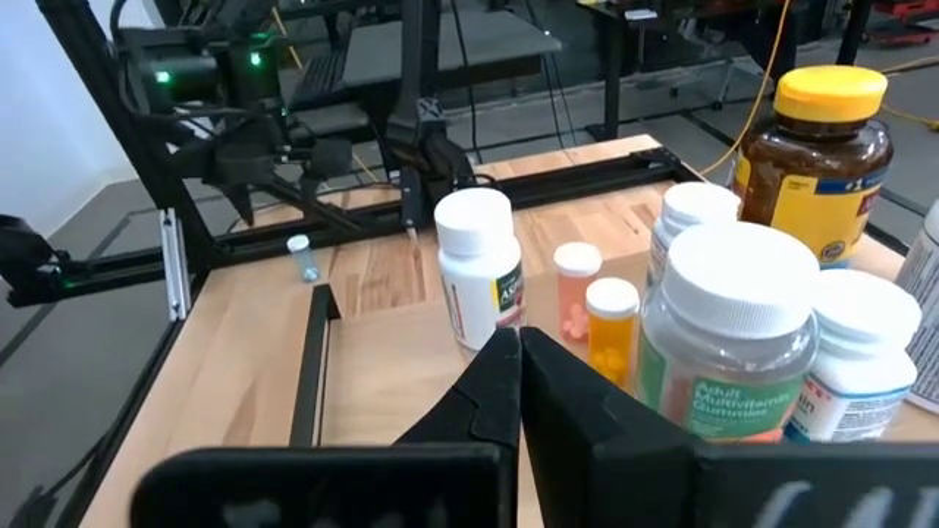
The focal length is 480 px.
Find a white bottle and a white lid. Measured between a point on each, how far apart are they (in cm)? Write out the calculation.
White bottle: at (480, 250), depth ≈ 26.1 cm
White lid: at (578, 258), depth ≈ 27.3 cm
Offset in the image plane ≈ 5.7 cm
Depth offset = 27.3 - 26.1 = 1.2 cm
Straight-line distance = √(offset in the image plane² + depth offset²) = √(5.7² + 1.2²) = 5.8 cm
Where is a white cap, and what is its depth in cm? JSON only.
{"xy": [741, 270], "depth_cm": 16.4}
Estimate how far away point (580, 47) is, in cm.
342.8
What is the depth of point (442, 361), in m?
0.30
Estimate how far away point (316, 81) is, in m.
1.20
